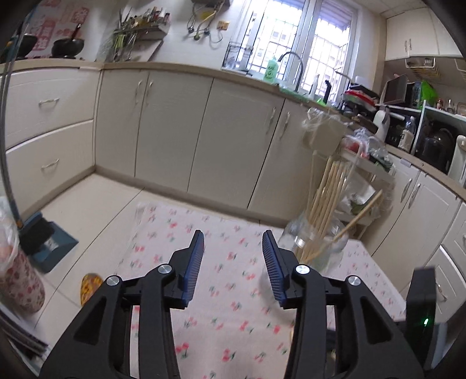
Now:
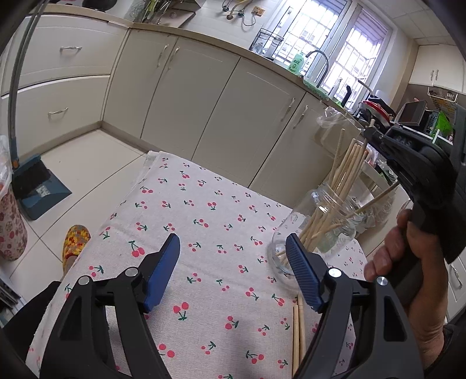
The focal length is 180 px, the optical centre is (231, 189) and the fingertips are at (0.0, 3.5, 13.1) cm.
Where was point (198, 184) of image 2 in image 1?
[186, 230]
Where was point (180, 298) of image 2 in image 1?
[180, 340]
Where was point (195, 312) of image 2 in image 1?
[194, 350]
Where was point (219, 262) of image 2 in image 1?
[213, 304]
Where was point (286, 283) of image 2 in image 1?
[281, 311]
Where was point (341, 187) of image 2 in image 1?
[325, 208]
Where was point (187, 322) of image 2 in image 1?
[188, 359]
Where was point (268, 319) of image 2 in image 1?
[264, 347]
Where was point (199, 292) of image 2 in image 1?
[196, 333]
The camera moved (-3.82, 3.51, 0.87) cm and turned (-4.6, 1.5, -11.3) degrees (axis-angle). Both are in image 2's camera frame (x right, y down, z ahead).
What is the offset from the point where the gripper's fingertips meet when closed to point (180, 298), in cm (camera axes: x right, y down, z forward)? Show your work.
In image 1: (180, 340)
Lens distortion: too large to triangulate
Depth ≈ 12.8 cm
Right of the camera ≈ -4.4 cm
Down from the camera ≈ 9.2 cm
From the fingertips = (right, down, depth) − fingertips = (-4.4, 9.2, 12.8) − (0.0, 3.5, 13.1) = (-4.4, 5.7, -0.3) cm
Is that point where the fingertips would close? no
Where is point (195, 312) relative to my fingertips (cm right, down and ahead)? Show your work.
In image 1: (194, 350)
Lens distortion: too large to triangulate
Depth ≈ 12.3 cm
Right of the camera ≈ -3.1 cm
Down from the camera ≈ 10.3 cm
From the fingertips = (right, down, depth) − fingertips = (-3.1, 10.3, 12.3) − (0.0, 3.5, 13.1) = (-3.1, 6.8, -0.8) cm
Is that point where the fingertips would close? no
